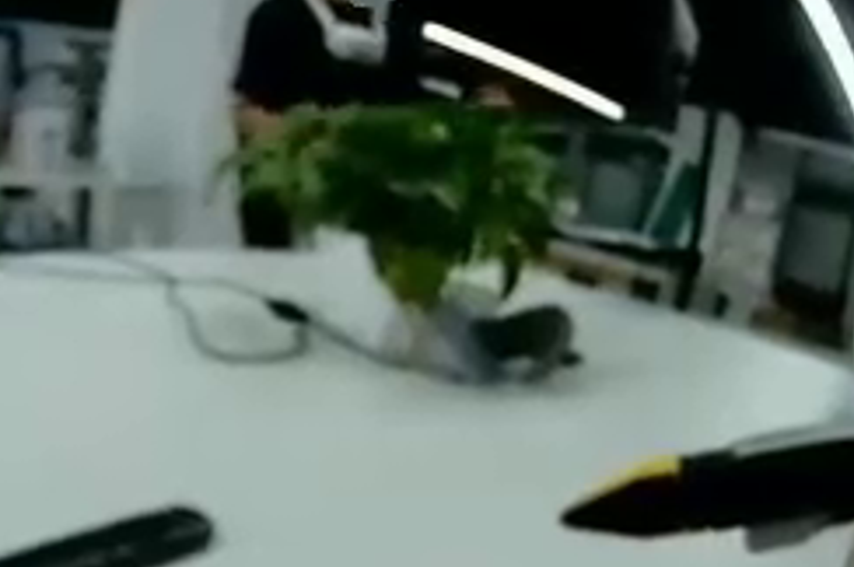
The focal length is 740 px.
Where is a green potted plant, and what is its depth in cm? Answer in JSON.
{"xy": [446, 187], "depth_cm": 71.3}
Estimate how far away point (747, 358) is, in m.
1.156
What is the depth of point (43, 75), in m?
3.882
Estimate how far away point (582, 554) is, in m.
0.455
